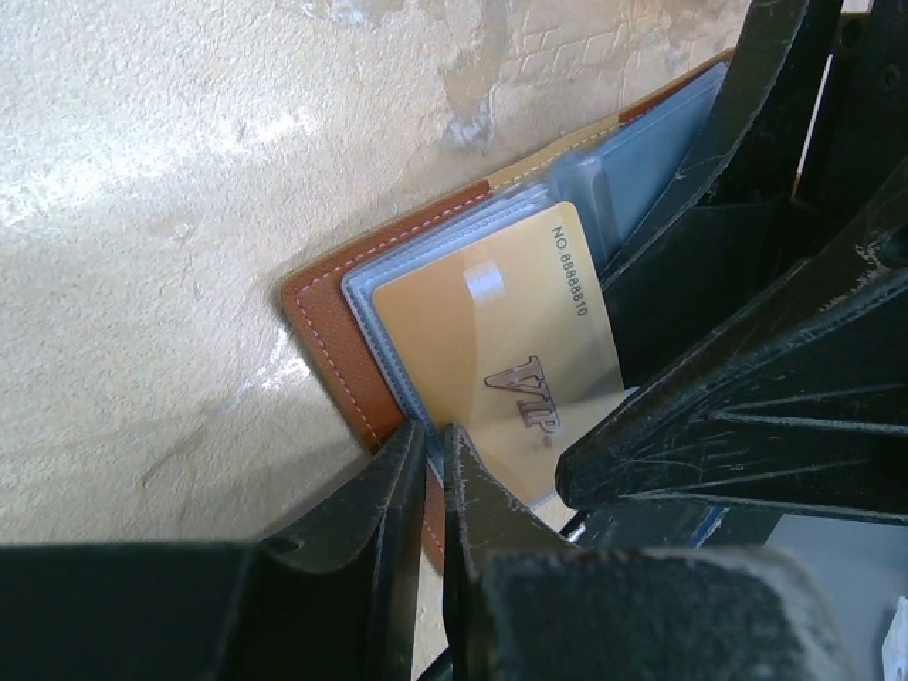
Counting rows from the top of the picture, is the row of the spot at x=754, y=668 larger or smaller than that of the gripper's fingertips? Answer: larger
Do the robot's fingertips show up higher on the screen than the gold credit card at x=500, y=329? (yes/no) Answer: no
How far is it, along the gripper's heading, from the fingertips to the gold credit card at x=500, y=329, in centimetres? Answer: 1.4 centimetres
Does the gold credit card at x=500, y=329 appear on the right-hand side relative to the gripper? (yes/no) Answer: yes
